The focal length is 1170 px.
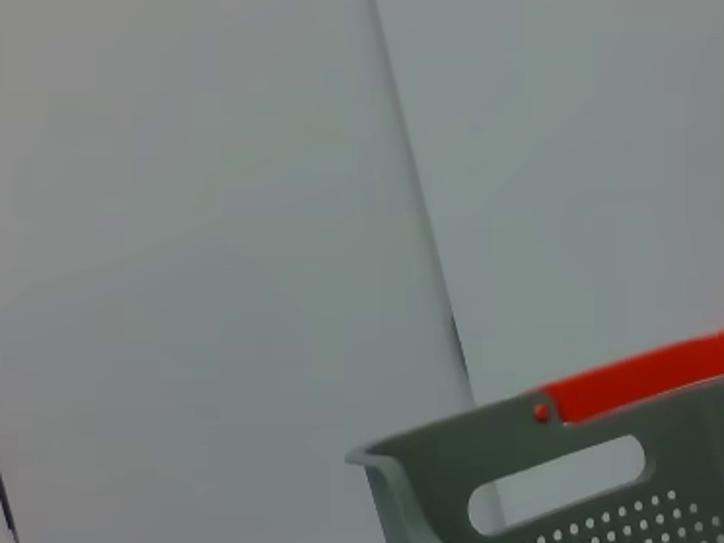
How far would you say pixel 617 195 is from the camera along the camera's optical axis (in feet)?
2.48

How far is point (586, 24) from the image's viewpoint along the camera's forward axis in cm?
75.1

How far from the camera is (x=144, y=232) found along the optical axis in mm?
878

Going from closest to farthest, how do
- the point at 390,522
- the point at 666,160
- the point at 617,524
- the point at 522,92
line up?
1. the point at 390,522
2. the point at 617,524
3. the point at 666,160
4. the point at 522,92

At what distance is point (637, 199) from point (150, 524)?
1.363 feet

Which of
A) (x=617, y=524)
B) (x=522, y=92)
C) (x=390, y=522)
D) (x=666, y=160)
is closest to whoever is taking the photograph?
(x=390, y=522)

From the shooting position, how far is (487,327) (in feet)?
3.02

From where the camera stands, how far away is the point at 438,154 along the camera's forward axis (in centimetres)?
92.7

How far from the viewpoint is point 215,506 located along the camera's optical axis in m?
0.88

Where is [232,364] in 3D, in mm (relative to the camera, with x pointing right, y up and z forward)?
(-98, -71, 892)

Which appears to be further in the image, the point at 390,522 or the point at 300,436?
the point at 300,436

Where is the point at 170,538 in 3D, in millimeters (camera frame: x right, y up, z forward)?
(-141, -196, 860)

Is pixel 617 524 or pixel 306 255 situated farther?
pixel 306 255

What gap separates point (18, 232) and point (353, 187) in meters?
0.26

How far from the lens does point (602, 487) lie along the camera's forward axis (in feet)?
2.89

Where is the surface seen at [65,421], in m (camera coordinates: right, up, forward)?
(-0.213, -0.108, 0.843)

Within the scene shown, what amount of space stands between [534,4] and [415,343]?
0.29 meters

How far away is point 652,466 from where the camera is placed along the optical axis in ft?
2.07

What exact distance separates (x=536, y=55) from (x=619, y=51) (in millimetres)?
82

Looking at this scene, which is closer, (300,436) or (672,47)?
(672,47)

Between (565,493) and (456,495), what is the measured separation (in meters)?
0.35

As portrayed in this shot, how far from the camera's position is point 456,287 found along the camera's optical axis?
947 mm

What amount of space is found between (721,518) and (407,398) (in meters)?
0.34
